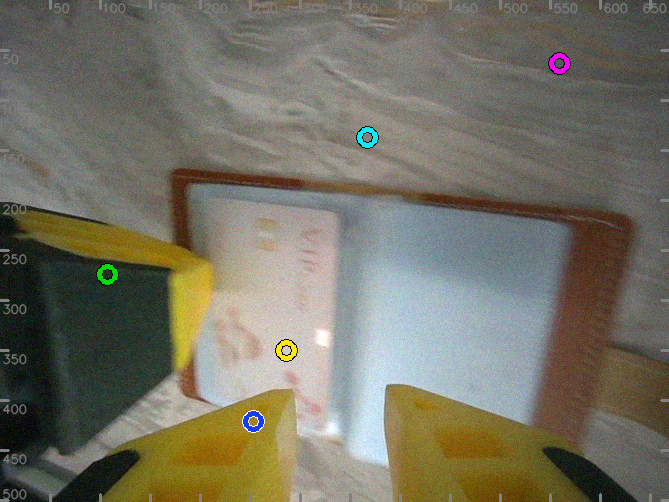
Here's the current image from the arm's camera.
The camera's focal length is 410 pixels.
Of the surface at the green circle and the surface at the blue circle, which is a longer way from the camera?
The surface at the green circle.

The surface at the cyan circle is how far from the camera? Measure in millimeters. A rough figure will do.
~135 mm.

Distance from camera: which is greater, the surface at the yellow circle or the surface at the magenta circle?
The surface at the yellow circle.

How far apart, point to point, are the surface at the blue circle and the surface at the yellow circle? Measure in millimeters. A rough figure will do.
~95 mm.

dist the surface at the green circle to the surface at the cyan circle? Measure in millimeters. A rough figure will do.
~88 mm.

